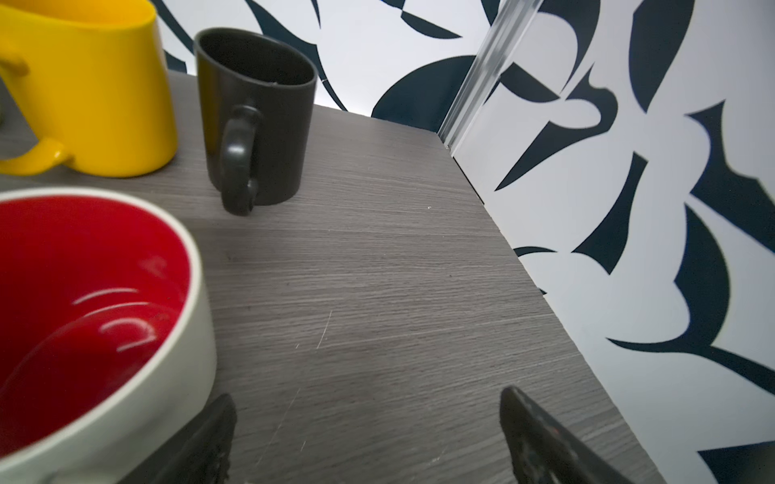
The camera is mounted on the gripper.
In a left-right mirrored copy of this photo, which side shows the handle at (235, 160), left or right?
right
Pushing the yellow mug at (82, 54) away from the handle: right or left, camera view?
left
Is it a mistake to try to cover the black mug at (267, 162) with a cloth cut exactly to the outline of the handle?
yes
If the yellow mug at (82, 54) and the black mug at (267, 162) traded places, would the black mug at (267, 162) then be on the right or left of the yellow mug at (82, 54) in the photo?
left
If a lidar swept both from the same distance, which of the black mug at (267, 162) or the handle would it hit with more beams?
the black mug
